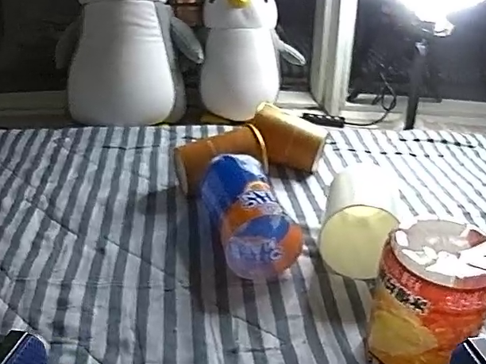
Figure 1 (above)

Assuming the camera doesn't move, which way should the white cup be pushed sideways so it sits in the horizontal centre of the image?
left
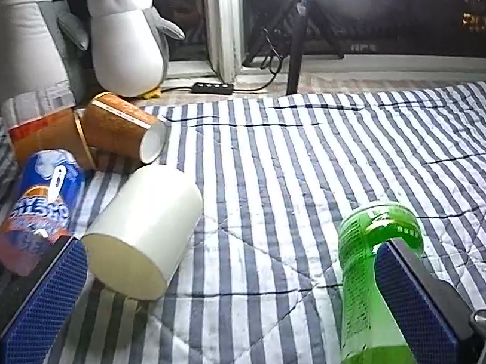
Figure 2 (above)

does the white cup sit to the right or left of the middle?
left
